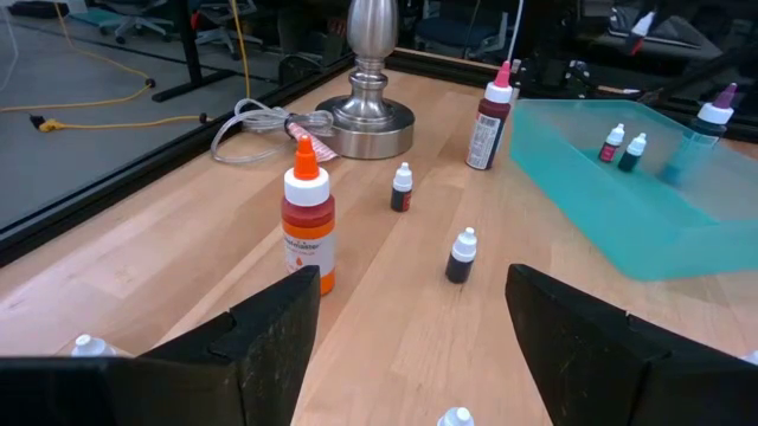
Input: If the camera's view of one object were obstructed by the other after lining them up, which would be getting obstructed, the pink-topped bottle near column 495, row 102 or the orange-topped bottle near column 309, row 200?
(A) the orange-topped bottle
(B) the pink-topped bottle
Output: B
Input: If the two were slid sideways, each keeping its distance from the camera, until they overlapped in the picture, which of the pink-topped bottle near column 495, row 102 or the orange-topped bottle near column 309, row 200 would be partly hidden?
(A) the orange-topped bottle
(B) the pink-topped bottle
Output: B
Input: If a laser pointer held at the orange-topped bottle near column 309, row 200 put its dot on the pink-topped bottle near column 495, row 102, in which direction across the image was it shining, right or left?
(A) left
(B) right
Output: B
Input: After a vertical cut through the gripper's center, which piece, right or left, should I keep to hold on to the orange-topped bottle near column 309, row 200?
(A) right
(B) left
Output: B
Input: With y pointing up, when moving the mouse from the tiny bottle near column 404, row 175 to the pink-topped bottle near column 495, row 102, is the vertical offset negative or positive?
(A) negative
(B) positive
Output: B
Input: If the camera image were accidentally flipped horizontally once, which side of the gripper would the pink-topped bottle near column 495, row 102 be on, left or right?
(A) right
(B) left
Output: B
